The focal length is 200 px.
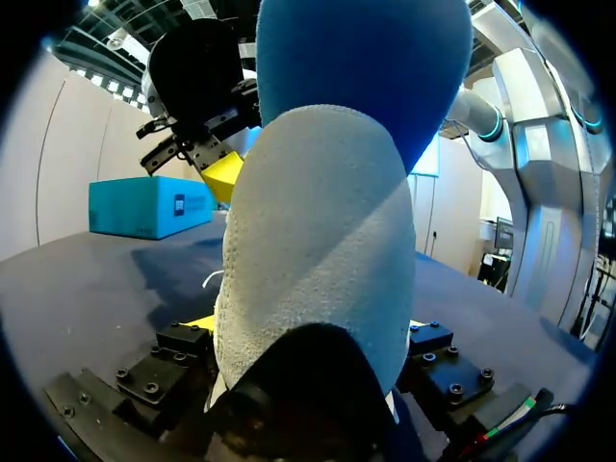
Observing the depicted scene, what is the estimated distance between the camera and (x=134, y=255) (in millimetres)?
249

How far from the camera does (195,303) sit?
0.168 m

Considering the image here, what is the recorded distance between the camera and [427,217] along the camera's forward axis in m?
2.137

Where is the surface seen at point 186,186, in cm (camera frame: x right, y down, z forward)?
(-32.8, -13.5, 47.6)

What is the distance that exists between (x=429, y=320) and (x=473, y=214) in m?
2.815

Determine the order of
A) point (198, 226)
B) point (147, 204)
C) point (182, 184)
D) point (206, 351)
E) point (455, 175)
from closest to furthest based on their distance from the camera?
1. point (206, 351)
2. point (147, 204)
3. point (182, 184)
4. point (198, 226)
5. point (455, 175)

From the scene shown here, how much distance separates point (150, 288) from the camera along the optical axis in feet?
0.565

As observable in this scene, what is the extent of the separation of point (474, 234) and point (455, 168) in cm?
92.0

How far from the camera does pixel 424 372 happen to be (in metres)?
0.044

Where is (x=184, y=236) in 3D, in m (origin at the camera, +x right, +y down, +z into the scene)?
(-0.293, 0.001, 0.427)

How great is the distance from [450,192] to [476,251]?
3.096 feet

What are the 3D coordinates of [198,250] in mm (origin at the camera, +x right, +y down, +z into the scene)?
(-195, 27, 333)

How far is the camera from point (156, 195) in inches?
13.43

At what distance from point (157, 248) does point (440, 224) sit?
8.702ft

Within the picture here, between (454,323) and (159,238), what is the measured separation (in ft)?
1.739

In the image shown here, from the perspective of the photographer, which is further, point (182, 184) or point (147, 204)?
point (182, 184)

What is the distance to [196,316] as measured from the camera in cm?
14.8

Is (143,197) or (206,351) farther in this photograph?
(143,197)

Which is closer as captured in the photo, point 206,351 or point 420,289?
point 206,351

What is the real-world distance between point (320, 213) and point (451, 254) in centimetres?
282.8

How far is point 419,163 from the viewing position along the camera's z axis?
138.3 centimetres

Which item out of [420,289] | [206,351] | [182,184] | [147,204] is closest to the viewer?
[206,351]

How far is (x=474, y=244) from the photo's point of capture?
2082 mm
